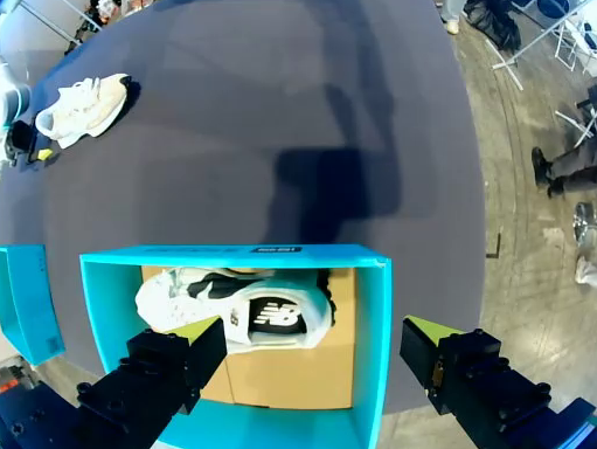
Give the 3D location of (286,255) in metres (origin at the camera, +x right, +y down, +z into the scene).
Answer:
(-0.011, 0.029, 0.232)

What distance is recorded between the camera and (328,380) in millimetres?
345

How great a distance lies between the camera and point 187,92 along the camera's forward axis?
0.364 meters

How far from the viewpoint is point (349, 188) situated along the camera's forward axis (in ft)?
1.146

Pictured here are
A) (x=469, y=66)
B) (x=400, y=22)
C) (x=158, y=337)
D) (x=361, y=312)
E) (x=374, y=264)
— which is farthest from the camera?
(x=469, y=66)

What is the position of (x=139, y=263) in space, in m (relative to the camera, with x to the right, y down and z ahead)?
(-0.167, 0.040, 0.218)

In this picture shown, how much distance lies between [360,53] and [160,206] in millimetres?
429

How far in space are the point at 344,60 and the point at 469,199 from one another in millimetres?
317

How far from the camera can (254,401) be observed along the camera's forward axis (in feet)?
1.145

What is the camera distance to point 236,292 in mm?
263

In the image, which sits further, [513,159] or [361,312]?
[513,159]

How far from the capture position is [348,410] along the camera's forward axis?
335 mm

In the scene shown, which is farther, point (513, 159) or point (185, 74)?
point (513, 159)

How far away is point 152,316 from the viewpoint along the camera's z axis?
0.288m

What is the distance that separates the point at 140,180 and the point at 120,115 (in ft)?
0.556

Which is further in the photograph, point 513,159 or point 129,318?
point 513,159

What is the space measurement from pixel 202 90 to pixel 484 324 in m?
1.688

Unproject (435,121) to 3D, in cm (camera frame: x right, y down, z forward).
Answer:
(22.6, -17.5, 34.2)

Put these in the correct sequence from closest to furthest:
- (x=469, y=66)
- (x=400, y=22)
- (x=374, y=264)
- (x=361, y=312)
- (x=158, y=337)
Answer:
(x=158, y=337) → (x=374, y=264) → (x=361, y=312) → (x=400, y=22) → (x=469, y=66)

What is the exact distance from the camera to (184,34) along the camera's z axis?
1.202 ft

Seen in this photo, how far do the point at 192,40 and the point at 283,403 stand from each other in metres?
0.709

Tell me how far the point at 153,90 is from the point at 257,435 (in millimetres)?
629

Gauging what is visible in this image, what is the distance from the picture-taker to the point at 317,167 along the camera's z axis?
35.2 cm
